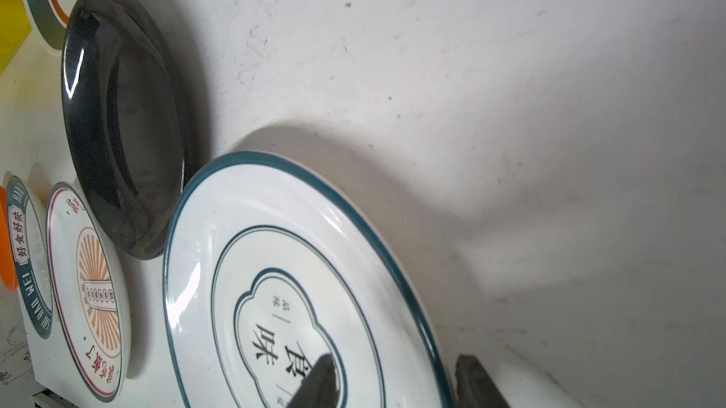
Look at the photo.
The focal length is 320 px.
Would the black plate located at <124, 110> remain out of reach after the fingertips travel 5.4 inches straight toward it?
Yes
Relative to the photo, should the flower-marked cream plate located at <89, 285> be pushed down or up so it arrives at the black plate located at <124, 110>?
Up
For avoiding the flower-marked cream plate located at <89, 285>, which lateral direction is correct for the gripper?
Right
